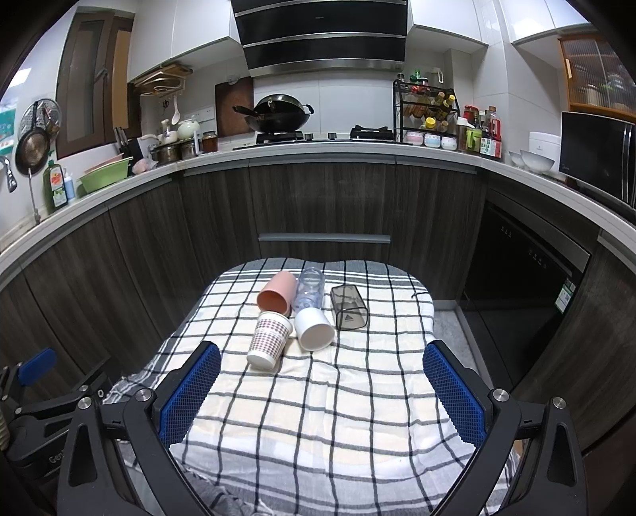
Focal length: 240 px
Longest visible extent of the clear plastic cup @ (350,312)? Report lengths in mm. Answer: Around 102 millimeters.
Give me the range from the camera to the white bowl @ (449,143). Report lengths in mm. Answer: Around 996 millimeters.
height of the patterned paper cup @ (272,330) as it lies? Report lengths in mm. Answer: Around 67 millimeters.
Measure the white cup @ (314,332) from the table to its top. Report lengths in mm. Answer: Around 64 millimeters.
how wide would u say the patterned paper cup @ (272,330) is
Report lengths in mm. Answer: Around 58 millimeters.
